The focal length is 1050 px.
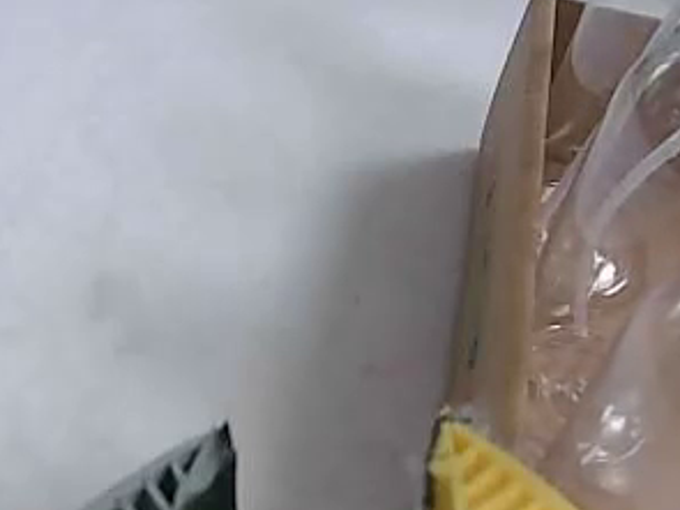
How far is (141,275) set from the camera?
0.218m

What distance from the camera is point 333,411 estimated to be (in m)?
0.207

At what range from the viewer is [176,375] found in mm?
206

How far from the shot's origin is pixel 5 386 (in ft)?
0.648

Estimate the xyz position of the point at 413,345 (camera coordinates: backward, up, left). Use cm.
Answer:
(-22.4, -1.9, -1.6)

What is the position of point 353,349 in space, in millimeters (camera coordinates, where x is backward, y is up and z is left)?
(-218, -20, -3)

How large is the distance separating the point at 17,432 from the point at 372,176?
101 millimetres

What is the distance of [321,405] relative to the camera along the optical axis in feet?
0.682

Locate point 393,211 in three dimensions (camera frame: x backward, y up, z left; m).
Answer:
(-0.243, 0.010, -0.012)

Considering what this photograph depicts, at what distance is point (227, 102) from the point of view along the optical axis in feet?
0.822

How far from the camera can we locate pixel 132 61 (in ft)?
0.825

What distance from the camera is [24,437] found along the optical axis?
0.630 ft

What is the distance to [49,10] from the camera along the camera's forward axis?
256 mm

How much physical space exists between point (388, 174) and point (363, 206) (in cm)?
1.2

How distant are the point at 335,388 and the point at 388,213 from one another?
4.9 centimetres
